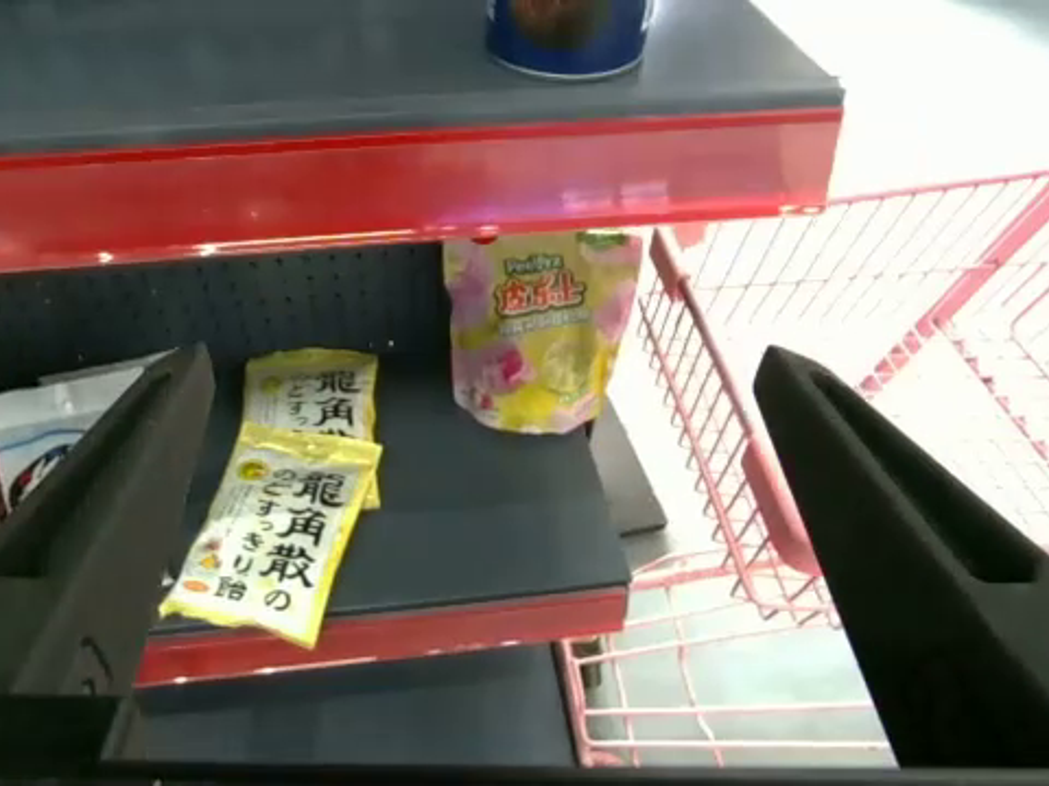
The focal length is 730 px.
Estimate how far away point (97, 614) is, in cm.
8.2
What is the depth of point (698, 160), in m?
0.28
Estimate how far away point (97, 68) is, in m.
0.29
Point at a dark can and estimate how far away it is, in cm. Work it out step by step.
Location: (562, 40)
Edges: (488, 39), (643, 39)
Size in the image = 643 − 488 = 155 px
True size ≈ 6.0 cm
Distance from the camera = focal length × true size ÷ size in the image = 730 × 6.0 ÷ 155 = 28.3 cm
